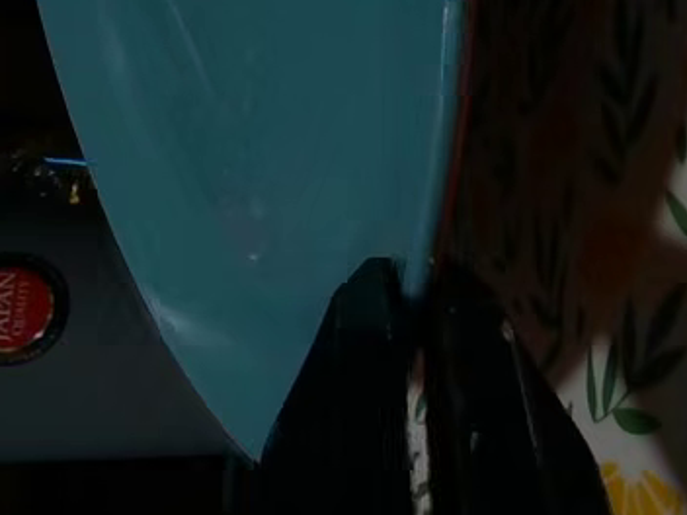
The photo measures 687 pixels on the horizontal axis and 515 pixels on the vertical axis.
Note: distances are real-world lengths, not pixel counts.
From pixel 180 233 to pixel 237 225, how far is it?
2.6 cm

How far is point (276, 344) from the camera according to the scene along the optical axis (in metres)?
0.173

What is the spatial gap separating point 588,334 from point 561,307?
0.041 ft

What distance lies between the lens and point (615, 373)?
0.145 metres

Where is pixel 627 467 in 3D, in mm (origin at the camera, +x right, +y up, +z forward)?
(49, -36, 140)

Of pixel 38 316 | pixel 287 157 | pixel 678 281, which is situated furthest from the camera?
pixel 38 316

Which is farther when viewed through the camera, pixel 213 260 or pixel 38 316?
pixel 38 316

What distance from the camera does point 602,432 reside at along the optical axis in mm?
149

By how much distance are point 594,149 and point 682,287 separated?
0.040 metres

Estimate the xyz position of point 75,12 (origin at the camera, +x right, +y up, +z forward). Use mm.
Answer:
(-79, 72, 226)

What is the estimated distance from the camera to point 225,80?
0.184 metres

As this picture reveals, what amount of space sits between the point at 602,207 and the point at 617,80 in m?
0.025

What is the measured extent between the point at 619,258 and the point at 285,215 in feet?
0.222

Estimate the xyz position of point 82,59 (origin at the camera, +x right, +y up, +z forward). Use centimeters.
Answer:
(-7.7, 5.9, 23.0)

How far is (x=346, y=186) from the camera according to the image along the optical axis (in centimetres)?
14.4

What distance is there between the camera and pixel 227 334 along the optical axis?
19.0 cm

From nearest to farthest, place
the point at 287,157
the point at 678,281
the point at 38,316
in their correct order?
1. the point at 678,281
2. the point at 287,157
3. the point at 38,316

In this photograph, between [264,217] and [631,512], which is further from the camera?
[264,217]

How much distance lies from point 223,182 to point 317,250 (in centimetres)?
4.7

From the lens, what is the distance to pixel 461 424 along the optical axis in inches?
3.05

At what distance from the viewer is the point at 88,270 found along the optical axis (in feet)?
1.146

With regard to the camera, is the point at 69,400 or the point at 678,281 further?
the point at 69,400

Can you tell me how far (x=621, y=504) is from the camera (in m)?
0.141
